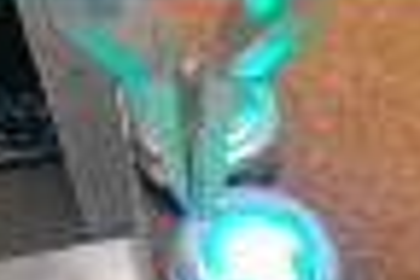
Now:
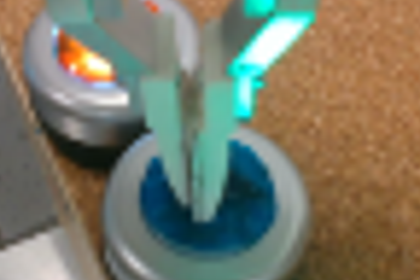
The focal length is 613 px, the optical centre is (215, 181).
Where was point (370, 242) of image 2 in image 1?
out of view
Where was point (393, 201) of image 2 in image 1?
out of view
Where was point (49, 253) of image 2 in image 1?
[123, 257]
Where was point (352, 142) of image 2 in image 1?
[400, 231]
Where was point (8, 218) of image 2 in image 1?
[95, 212]
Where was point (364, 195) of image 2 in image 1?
out of view
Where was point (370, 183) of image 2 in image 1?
[408, 272]
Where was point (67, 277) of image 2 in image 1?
out of view
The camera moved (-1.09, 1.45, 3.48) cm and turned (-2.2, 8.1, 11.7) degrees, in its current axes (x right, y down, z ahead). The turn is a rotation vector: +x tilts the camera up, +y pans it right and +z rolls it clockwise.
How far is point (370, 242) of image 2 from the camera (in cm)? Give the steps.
Match in image 1: out of view, so can't triangulate
Estimated depth ≈ 22.9 cm
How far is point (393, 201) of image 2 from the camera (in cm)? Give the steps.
Match in image 1: out of view, so can't triangulate
Estimated depth ≈ 23.8 cm
